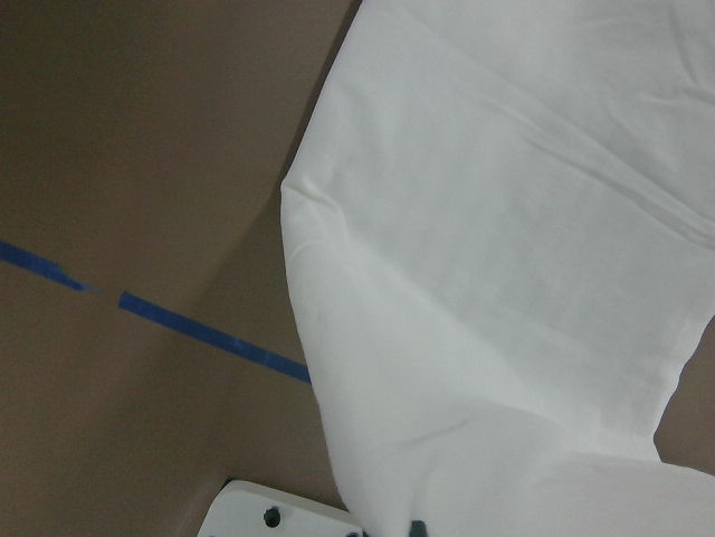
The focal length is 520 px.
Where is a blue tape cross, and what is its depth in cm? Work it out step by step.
Position in the image: (130, 302)
Edge pixels: (119, 298), (308, 376)
Span in pixels = √((308 − 119)² + (376 − 298)²) = 204 px
Physical span ≈ 12.6 cm
Distance from the camera = focal length × physical span / span in pixels = 520 × 12.6 / 204 = 32.1 cm
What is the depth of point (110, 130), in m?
0.298
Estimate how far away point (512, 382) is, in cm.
36.1
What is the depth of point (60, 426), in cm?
31.9
